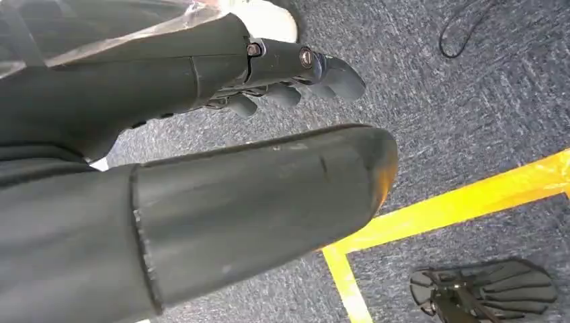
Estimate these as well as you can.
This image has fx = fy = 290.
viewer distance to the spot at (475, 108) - 0.51 metres.
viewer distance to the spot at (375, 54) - 0.61 metres.
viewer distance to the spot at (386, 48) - 0.59 metres.
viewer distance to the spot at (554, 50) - 0.45 metres.
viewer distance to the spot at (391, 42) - 0.59 metres.
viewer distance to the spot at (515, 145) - 0.49 metres.
